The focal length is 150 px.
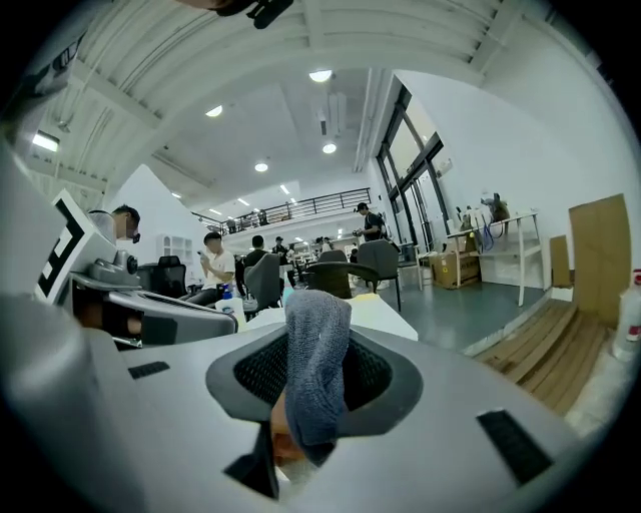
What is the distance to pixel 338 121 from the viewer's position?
405.7 cm

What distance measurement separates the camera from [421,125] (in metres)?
2.444

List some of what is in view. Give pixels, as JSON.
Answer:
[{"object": "cloth", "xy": [316, 360]}]

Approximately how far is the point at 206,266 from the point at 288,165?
236.33 inches

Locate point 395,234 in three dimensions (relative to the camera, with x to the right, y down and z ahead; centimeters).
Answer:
(271.6, -61.2, 503.3)

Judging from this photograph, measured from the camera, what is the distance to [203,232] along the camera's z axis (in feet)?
13.856

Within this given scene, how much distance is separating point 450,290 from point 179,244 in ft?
18.805

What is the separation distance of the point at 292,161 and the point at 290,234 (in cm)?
316.7

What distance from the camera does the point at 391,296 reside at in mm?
2141

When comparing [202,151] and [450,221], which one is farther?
[202,151]

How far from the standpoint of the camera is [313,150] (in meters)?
5.374

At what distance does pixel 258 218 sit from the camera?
6.712 metres

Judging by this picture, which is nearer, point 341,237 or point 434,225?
point 434,225

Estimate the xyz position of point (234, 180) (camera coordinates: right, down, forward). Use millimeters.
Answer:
(-3967, -3371, 6234)

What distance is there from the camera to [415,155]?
3097 mm

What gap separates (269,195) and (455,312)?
734.6 cm

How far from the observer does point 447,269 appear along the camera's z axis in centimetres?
167.8
